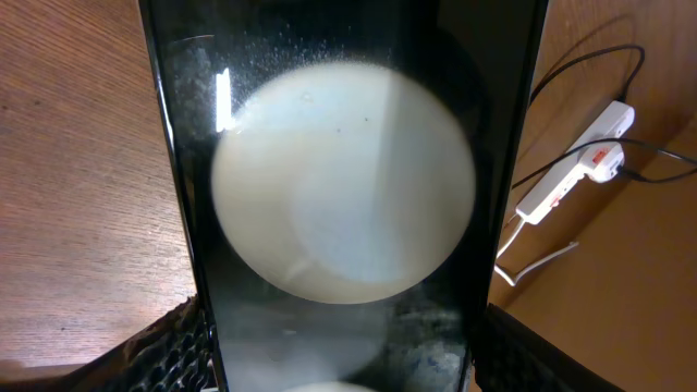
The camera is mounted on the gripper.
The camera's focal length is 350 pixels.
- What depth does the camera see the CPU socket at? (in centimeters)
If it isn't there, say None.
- None
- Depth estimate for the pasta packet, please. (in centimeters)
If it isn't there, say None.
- None
